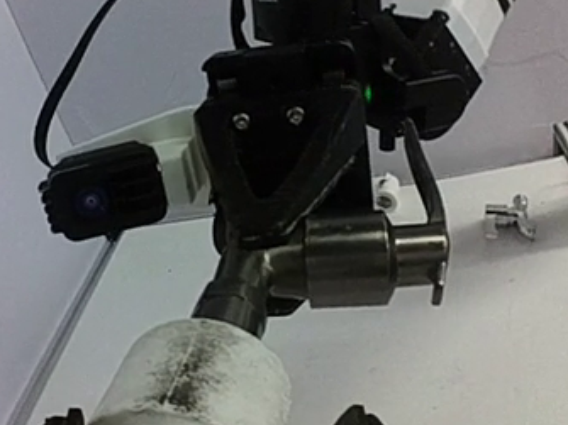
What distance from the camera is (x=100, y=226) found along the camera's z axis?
0.249 meters

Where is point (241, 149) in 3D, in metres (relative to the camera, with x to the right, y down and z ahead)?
(-0.016, -0.023, 0.214)

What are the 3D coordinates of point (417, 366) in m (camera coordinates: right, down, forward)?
(0.139, 0.160, 0.575)

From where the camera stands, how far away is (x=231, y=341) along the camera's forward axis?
113 millimetres

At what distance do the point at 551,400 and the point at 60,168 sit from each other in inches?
18.72

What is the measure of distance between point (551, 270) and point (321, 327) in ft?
0.901

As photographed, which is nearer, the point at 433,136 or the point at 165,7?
the point at 433,136

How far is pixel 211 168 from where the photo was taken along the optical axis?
0.658 ft

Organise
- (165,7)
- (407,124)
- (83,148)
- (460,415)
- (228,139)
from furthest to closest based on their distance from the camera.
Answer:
(165,7) → (460,415) → (407,124) → (83,148) → (228,139)

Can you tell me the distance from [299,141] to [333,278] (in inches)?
2.44

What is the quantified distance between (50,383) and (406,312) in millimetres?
452

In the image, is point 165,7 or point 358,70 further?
point 165,7

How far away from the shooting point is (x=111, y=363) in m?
0.694

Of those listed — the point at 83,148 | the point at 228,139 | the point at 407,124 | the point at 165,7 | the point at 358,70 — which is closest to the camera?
the point at 228,139

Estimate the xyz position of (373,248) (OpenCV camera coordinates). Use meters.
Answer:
(0.028, 0.011, 0.177)

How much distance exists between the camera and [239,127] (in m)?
0.215

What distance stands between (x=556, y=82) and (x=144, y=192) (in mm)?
703

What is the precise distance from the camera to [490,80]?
76.4 centimetres

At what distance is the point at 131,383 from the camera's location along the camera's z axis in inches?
4.04

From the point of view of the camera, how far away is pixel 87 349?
725 millimetres

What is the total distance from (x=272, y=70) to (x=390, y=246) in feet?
0.307

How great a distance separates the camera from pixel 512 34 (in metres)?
0.720

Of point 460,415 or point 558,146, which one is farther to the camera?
point 558,146
